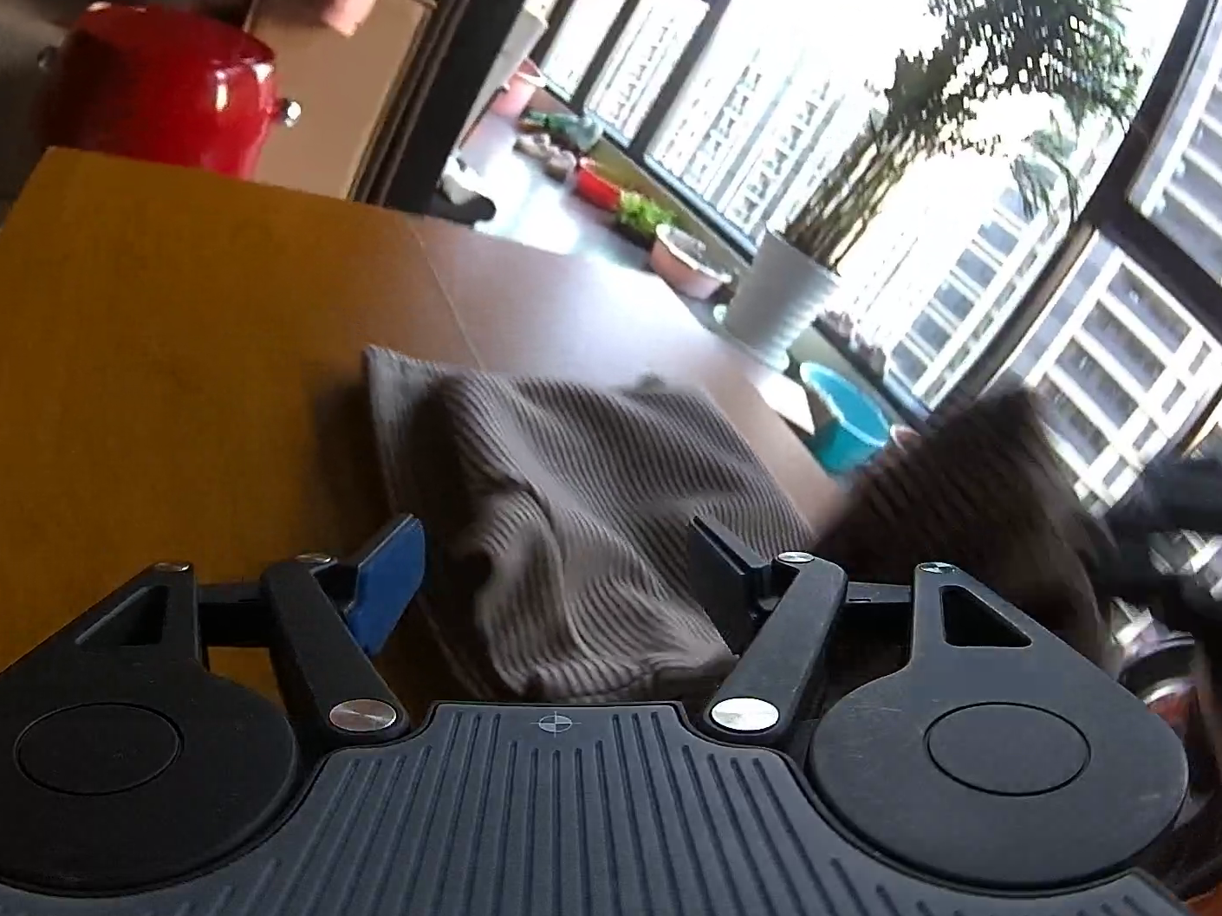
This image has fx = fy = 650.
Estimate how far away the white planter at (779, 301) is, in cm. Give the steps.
Actual span ≈ 26.2 cm
Edge pixels: (744, 278), (811, 322)
Span in pixels = √((811 − 744)² + (322 − 278)²) = 80 px
Depth = focal length × actual span ÷ span in pixels = 650 × 26.2 ÷ 80 = 212.9 cm
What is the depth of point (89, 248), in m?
0.27
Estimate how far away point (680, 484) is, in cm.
27.6
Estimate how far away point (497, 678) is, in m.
0.18
